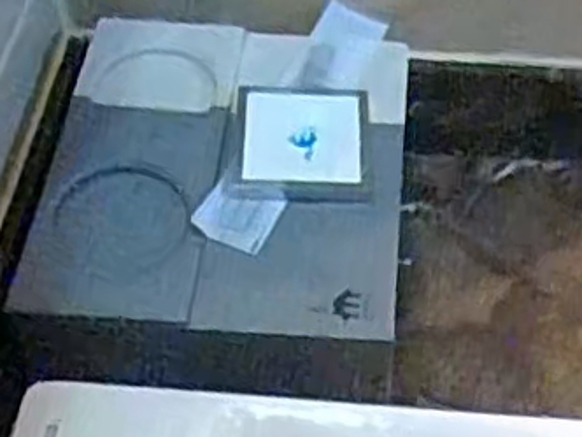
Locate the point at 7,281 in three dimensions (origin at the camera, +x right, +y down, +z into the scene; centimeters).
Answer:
(-16.6, 3.7, 65.0)

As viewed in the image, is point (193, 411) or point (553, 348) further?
point (553, 348)

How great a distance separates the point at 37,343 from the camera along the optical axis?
0.640m

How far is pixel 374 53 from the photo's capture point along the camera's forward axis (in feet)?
2.571

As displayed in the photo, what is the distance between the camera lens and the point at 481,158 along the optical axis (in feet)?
2.934

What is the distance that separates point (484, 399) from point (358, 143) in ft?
0.713

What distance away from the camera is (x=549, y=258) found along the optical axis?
85.2 centimetres

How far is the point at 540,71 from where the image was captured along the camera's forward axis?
82.5cm

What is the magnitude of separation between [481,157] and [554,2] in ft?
0.510

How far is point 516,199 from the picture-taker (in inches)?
36.18

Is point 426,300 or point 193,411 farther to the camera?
point 426,300

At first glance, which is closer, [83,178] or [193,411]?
[193,411]

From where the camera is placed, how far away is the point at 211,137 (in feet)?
2.336

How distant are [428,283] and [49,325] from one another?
29.3cm

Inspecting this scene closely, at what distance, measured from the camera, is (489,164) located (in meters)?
0.898

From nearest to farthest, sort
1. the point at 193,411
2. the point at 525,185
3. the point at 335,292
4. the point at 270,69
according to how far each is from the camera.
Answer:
1. the point at 193,411
2. the point at 335,292
3. the point at 270,69
4. the point at 525,185

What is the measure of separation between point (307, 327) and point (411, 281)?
0.581 ft

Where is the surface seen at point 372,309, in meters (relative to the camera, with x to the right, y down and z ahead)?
(0.049, 0.054, 0.638)

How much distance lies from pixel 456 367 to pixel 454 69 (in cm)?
23.2

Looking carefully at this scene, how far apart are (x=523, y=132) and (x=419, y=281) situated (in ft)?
0.556

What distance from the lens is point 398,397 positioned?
2.508ft

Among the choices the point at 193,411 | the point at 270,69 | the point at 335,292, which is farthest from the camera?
the point at 270,69

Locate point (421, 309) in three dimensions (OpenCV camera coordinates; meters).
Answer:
(0.097, 0.068, 0.791)
